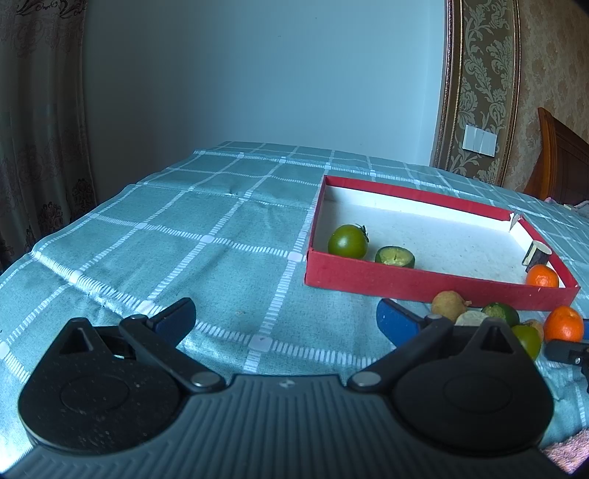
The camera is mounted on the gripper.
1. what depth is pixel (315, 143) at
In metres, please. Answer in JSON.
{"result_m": 0.839}
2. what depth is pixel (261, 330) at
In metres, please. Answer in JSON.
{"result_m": 0.172}
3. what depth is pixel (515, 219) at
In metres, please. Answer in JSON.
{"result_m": 0.312}
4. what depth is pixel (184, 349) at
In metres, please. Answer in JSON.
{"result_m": 0.152}
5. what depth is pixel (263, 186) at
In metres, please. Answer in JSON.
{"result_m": 0.395}
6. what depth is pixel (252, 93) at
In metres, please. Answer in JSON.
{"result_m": 0.756}
